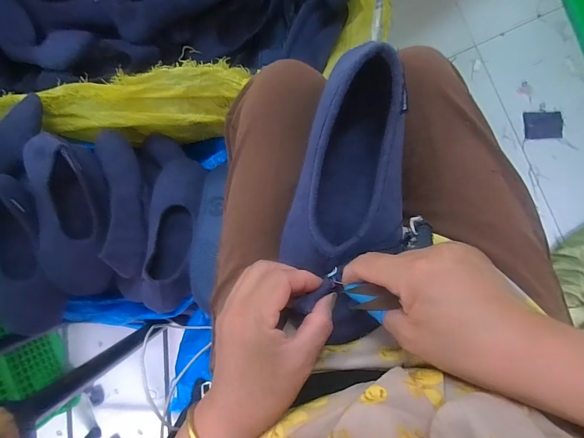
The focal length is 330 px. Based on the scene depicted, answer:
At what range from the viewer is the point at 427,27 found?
2.577 feet

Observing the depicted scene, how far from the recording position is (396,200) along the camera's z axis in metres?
0.291

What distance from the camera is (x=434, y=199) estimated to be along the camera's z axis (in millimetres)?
315

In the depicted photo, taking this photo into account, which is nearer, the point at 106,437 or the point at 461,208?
the point at 461,208

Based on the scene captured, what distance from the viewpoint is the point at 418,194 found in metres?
0.318

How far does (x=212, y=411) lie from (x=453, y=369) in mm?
163

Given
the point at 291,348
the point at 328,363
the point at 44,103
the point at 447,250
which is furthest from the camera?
the point at 44,103

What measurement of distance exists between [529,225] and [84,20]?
2.818ft

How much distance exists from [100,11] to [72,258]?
0.523 metres

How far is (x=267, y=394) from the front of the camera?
0.736ft

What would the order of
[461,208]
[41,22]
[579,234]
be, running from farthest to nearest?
[579,234] > [41,22] > [461,208]

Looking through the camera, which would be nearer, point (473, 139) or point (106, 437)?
point (473, 139)

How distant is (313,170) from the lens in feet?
0.907

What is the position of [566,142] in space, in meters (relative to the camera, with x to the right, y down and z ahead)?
(0.620, -0.172, 0.769)

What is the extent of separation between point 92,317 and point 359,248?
0.623 m

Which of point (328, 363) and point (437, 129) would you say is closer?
point (328, 363)

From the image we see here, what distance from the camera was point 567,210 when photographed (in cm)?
76.3

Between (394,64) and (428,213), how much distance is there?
0.141 m

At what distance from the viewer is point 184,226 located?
0.547m

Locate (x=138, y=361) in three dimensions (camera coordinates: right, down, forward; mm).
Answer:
(-423, 391, 889)

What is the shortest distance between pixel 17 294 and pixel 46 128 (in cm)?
29.5

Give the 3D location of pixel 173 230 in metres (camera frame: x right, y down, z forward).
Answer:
(-0.198, 0.020, 0.540)

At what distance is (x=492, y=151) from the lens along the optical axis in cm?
31.8
